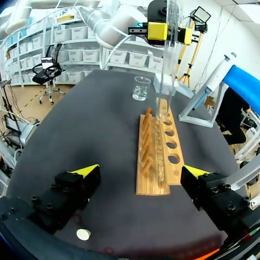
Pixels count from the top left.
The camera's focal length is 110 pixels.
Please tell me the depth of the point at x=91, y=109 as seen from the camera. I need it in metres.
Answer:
0.370 m
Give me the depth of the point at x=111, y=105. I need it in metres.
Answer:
0.398 m
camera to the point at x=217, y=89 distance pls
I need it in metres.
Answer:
1.995 m
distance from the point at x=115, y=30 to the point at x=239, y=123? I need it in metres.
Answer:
1.683 m
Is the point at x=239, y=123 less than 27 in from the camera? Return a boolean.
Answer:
false
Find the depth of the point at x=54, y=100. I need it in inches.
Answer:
65.0 in
